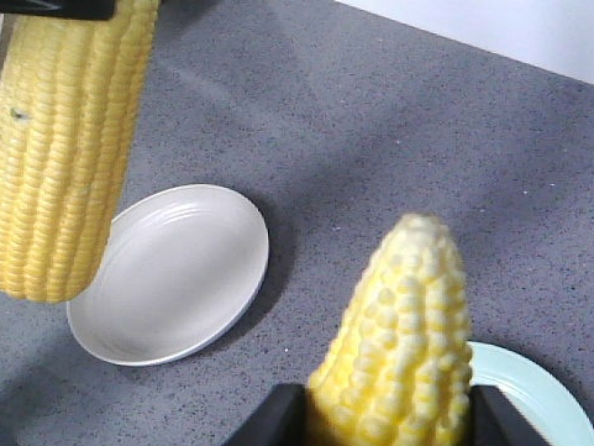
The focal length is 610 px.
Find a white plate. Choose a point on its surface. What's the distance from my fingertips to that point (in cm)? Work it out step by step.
Where the fingertips would meet: at (389, 429), depth ≈ 12.0 cm
White plate: at (184, 262), depth ≈ 57.4 cm
Ahead = object depth − fingertip depth = 57.4 − 12.0 = 45.4 cm
Right of the fingertips ≈ -19.1 cm
Down from the fingertips ≈ -4.3 cm
Straight-line distance = √(ahead² + right² + down²) = √(45.4² + (-19.1)² + (-4.3)²) = 49.4 cm
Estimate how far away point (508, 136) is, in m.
0.598
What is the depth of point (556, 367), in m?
0.466
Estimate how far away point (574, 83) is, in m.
0.616
